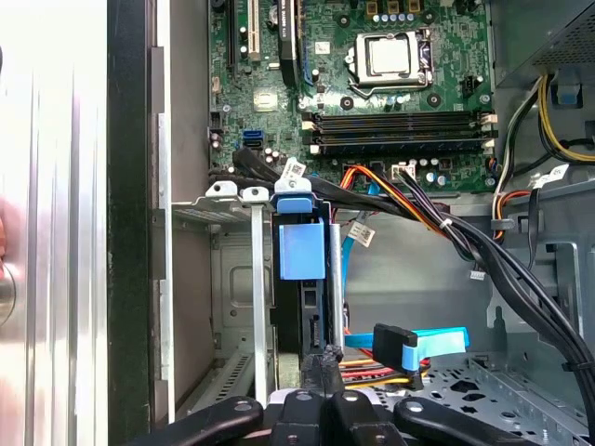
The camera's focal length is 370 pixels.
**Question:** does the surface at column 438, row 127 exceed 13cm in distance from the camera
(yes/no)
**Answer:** yes

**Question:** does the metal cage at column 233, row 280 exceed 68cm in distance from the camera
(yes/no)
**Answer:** no

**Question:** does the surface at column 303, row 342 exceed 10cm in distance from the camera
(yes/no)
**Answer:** yes

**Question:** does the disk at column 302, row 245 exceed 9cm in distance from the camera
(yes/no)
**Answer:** yes

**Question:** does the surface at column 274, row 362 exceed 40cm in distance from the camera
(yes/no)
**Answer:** no

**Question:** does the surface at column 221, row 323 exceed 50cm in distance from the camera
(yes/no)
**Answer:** no

